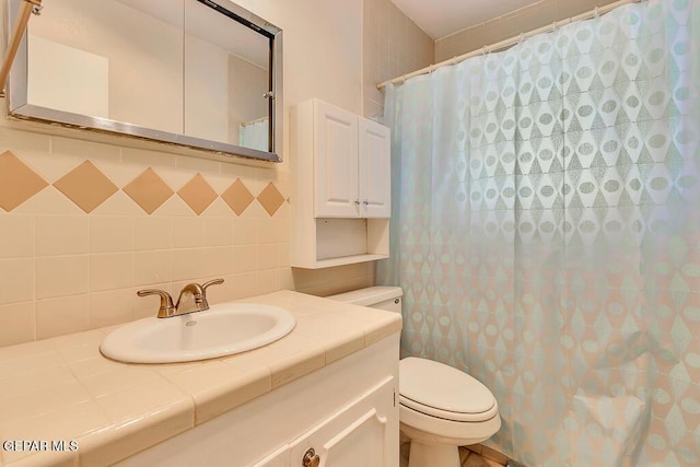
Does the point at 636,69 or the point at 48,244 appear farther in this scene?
the point at 636,69

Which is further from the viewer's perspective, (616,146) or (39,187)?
(616,146)

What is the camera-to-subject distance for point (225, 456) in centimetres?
56

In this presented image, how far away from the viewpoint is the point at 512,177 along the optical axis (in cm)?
142

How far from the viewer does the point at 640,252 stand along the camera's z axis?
3.77 ft

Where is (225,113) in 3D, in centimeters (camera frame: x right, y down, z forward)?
(-44, -43, 112)

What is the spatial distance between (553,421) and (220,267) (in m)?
1.50

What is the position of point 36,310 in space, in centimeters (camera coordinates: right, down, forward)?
(-76, 19, 76)

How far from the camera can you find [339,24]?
1596mm

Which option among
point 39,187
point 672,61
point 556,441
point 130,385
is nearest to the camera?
point 130,385

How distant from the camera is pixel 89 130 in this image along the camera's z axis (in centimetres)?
82

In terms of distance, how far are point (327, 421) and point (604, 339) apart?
1.14m

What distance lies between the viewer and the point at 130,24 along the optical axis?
0.89 m

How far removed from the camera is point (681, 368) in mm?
1096

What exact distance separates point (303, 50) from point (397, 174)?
783mm

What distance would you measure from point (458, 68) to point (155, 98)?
1.35 m

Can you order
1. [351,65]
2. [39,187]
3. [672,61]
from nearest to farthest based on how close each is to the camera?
[39,187]
[672,61]
[351,65]

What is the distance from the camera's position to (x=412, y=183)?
173cm

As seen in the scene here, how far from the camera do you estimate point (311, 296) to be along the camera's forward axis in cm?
121

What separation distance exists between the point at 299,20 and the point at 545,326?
1708 millimetres

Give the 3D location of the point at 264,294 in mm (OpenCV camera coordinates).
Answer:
(-342, 244, 1251)

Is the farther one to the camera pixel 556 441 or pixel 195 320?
pixel 556 441

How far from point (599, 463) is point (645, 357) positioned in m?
0.46
